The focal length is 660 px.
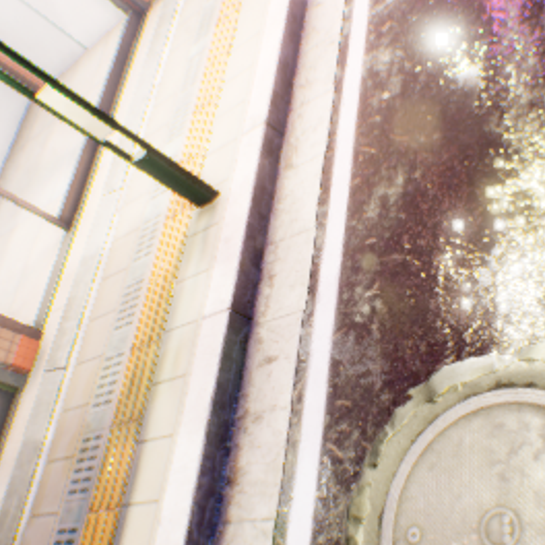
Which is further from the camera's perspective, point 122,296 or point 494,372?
point 122,296

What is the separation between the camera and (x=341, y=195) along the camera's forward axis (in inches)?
149

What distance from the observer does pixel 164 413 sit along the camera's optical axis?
3686 millimetres

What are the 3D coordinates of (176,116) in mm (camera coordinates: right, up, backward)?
(-734, 1230, -5547)

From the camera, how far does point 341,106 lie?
13.8 ft

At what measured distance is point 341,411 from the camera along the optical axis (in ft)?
9.85

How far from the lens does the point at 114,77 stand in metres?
6.90

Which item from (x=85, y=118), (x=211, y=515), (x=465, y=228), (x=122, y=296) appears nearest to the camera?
(x=465, y=228)

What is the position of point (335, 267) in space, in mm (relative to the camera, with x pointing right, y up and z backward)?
(353, 17, -3523)

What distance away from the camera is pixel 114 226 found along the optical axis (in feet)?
17.9

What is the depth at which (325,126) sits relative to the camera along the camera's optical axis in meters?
4.22

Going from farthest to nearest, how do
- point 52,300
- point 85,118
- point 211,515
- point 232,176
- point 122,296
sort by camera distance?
1. point 52,300
2. point 122,296
3. point 232,176
4. point 85,118
5. point 211,515

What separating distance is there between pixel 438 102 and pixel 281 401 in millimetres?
1788

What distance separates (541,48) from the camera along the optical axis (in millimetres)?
3139

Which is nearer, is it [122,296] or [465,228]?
[465,228]

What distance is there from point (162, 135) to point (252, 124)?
1.33 meters

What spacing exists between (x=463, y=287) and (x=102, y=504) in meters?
2.33

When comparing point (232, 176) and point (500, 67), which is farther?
point (232, 176)

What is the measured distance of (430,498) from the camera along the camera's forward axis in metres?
2.44

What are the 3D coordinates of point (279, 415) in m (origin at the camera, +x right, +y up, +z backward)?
(0.05, -0.73, -3.28)

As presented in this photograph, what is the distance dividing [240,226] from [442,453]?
199 cm

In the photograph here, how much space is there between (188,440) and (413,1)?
9.73 feet

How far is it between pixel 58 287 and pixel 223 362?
104 inches
